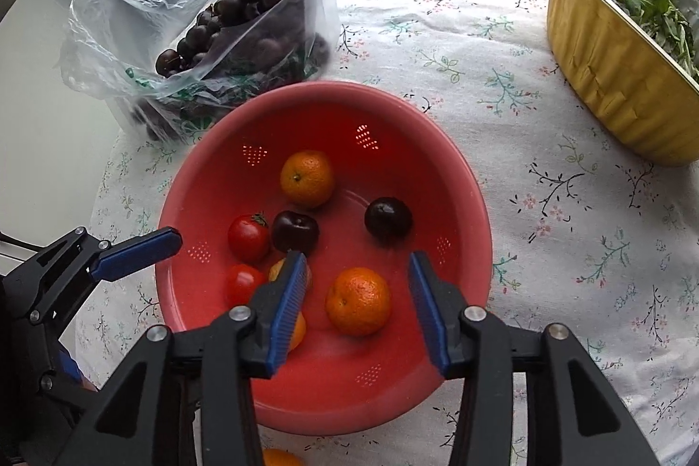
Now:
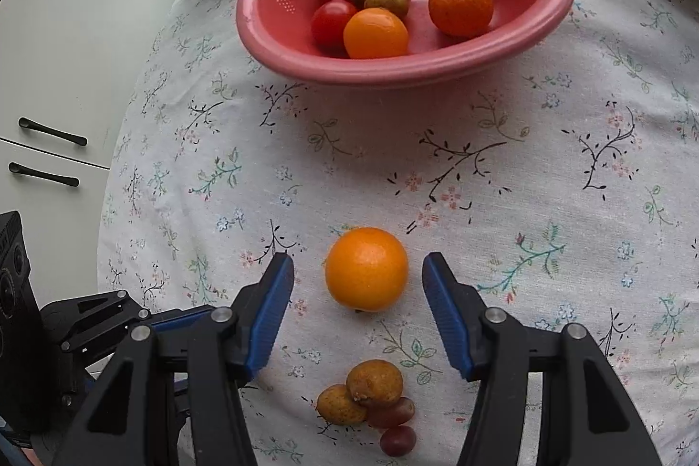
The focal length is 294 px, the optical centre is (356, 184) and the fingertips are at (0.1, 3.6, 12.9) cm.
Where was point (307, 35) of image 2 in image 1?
[223, 287]
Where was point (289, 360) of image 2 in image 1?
out of view
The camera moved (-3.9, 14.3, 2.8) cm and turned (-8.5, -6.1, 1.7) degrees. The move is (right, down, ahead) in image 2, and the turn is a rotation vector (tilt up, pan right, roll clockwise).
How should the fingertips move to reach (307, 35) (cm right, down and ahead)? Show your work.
In image 1: (223, 287)
Lens distortion: too large to triangulate
Depth by eye ≈ 17.0 cm
Right of the camera ≈ -3.1 cm
Down from the camera ≈ -9.6 cm
From the fingertips = (right, down, depth) - fingertips = (-3.1, -9.6, 17.0) - (0.1, 3.6, 12.9) = (-3.2, -13.2, 4.1) cm
Would the fingertips close on that exact spot? no
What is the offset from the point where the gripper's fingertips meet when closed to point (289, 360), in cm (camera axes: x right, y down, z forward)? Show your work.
In image 1: out of view, so can't triangulate
Depth by eye ≈ 15.3 cm
Right of the camera ≈ -4.1 cm
Down from the camera ≈ 10.8 cm
From the fingertips = (right, down, depth) - fingertips = (-4.1, 10.8, 15.3) - (0.1, 3.6, 12.9) = (-4.2, 7.2, 2.4) cm
Would the fingertips close on that exact spot? no
